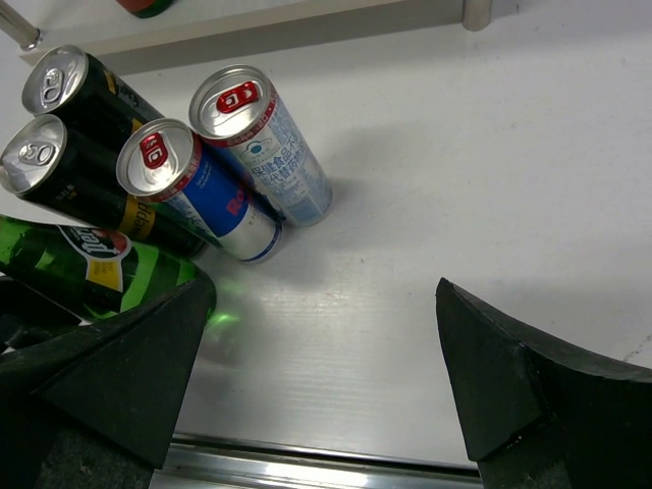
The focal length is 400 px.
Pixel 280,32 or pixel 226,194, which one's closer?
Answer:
pixel 226,194
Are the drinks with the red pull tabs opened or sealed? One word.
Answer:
Sealed
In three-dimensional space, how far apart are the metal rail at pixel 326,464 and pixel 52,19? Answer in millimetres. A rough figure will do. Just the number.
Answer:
524
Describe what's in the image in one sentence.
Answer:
A dark two-fingered gripper points at a white shelf with two black cans, two cans with red pull tabs and a green bottle grouped on the left.
